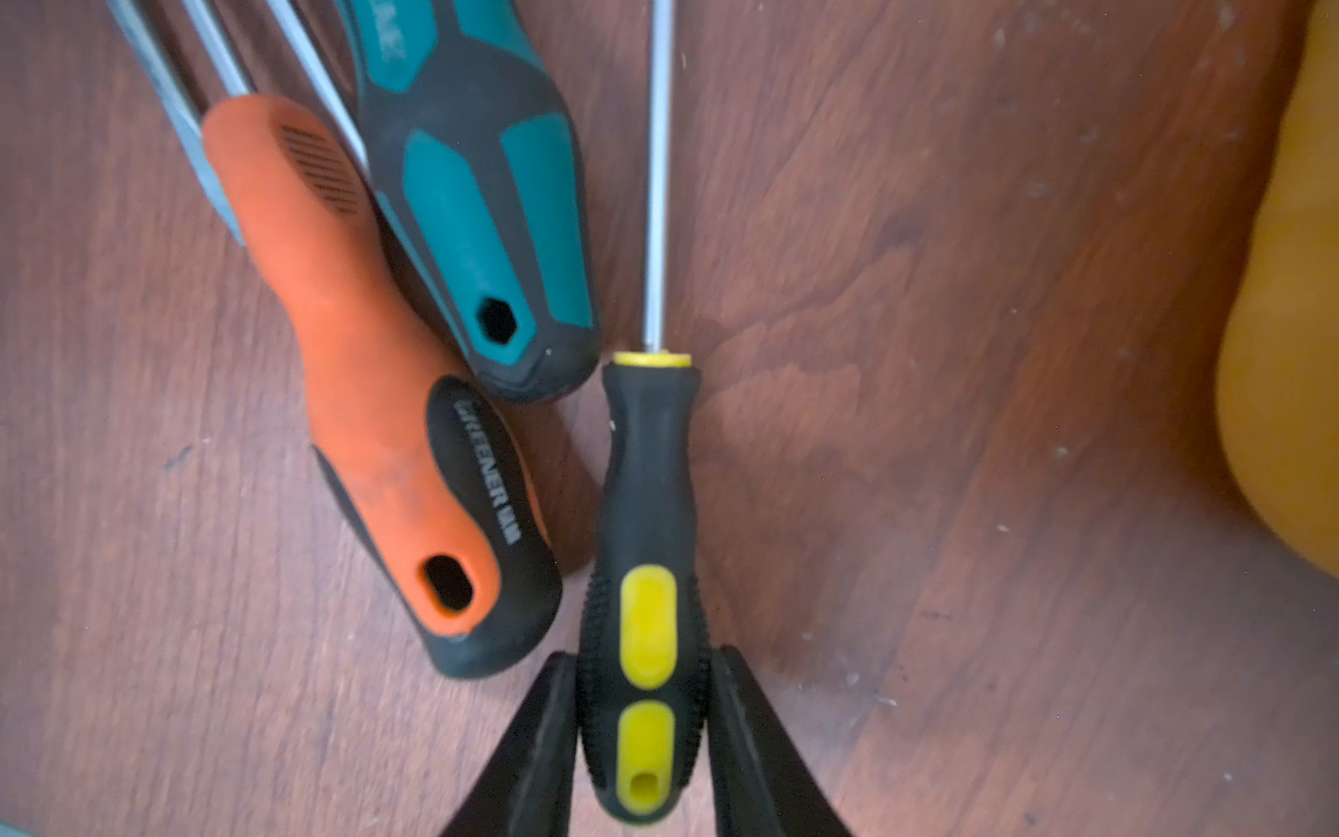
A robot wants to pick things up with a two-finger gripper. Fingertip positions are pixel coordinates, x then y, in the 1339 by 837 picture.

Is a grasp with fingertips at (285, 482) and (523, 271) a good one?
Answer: Yes

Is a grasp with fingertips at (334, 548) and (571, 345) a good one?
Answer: Yes

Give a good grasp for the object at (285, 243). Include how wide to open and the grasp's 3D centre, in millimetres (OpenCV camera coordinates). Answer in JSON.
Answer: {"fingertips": [[292, 472], [568, 330]], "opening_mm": 64, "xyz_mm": [-44, -2, 93]}

